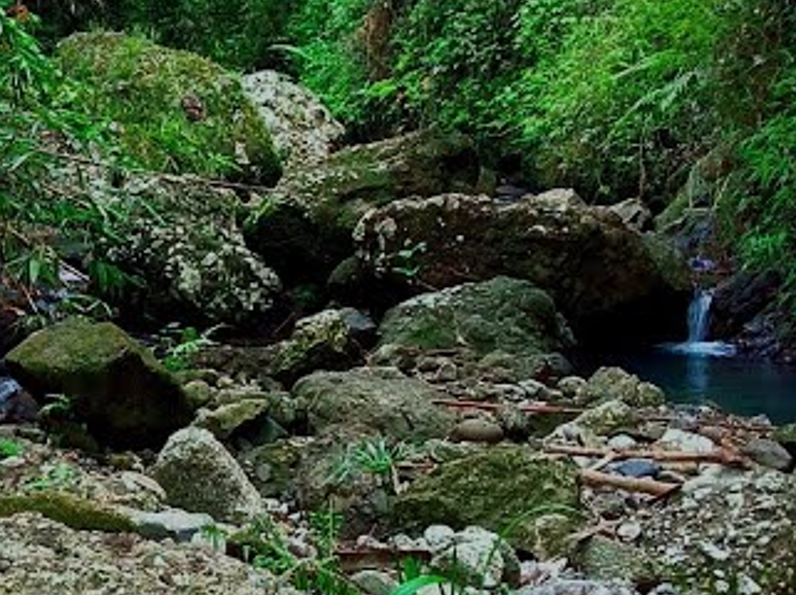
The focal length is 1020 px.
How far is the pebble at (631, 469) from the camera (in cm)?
289.0
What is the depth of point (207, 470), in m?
2.56
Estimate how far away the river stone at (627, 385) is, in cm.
384.4
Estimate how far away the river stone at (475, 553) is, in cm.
210.4
